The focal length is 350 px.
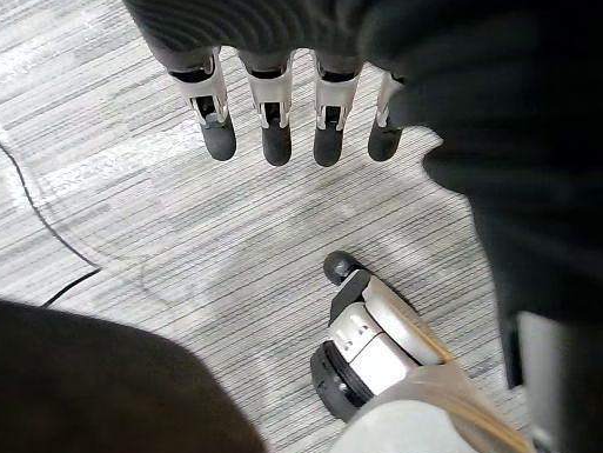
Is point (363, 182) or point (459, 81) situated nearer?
point (459, 81)

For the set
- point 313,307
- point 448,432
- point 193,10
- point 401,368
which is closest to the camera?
point 193,10

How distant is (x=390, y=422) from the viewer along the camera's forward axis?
204 millimetres

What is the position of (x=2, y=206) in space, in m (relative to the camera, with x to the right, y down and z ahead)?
(-0.502, -0.034, 0.593)

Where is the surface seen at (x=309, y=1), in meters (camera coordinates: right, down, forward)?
(0.001, -0.040, 0.062)

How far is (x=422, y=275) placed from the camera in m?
0.573

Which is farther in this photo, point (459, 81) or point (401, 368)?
point (401, 368)

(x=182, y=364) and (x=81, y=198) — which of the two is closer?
(x=182, y=364)

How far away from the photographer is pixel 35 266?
1.899ft

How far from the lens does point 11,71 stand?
2.092ft

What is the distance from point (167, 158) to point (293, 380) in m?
0.423

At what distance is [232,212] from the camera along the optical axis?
0.592 m

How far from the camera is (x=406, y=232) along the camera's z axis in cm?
58.1

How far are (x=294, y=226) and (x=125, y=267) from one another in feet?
0.933

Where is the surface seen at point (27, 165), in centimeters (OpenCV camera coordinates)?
(-47.5, -10.6, 61.1)

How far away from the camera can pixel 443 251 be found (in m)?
0.577

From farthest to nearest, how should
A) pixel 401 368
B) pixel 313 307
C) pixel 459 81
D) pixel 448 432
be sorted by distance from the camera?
pixel 313 307 → pixel 401 368 → pixel 448 432 → pixel 459 81

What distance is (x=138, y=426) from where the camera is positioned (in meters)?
0.067

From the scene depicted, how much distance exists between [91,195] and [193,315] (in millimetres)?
270

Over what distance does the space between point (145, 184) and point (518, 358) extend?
2.049 ft

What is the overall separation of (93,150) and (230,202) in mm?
264

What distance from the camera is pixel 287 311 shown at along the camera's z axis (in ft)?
1.874
